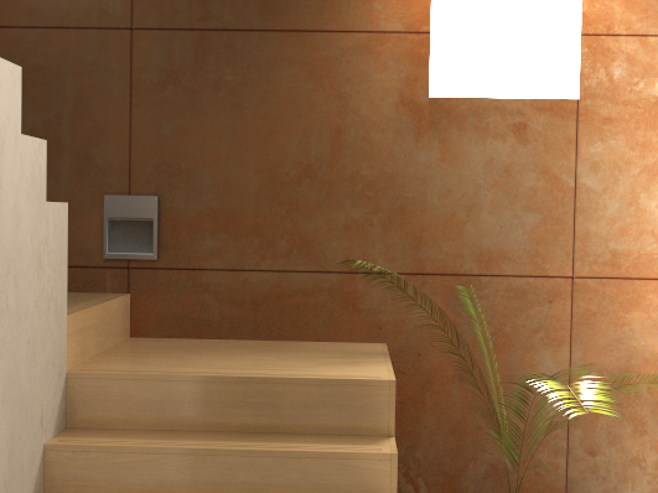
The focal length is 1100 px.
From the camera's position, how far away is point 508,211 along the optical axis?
444 centimetres

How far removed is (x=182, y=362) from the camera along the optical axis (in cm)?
378

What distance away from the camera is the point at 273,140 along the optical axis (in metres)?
4.46

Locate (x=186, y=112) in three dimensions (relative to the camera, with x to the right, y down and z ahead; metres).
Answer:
(-0.58, -0.55, 4.46)

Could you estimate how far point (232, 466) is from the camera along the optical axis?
10.6 feet

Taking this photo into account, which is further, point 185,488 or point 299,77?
point 299,77

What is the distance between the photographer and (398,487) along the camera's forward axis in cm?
449

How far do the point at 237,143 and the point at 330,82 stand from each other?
45cm

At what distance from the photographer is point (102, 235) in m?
4.48

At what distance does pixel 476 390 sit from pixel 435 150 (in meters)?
0.99

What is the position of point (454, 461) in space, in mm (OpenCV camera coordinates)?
(510, 877, 4477)

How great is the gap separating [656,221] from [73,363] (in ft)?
7.75

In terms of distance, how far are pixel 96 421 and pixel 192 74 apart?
1.59m

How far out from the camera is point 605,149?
4.43 m

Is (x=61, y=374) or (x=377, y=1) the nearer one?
(x=61, y=374)

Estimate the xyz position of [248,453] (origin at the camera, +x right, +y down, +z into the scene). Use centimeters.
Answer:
(-24, 61, 323)

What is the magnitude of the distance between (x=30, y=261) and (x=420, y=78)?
1957mm

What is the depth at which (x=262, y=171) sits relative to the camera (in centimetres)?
446

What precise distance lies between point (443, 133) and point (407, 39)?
15.9 inches

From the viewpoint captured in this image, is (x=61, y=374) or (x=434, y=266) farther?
(x=434, y=266)

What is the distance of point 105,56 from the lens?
446 centimetres
